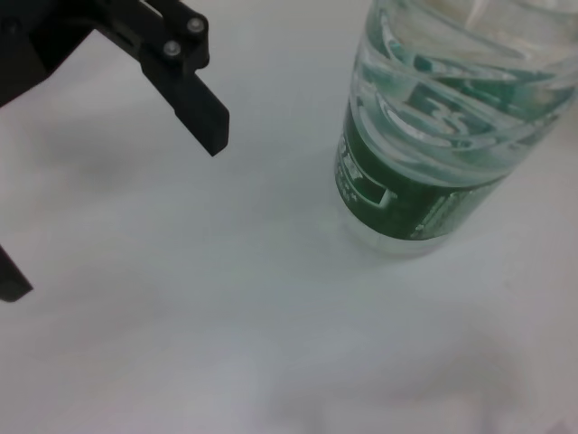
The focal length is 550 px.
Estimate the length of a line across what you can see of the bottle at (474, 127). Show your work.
Actual size ≈ 6.0 cm
Endpoints: (344, 127), (552, 127)
Size in pixels = 552 − 344 = 208 px
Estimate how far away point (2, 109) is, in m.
0.25
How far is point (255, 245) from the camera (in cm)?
23.4
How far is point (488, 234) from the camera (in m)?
0.24
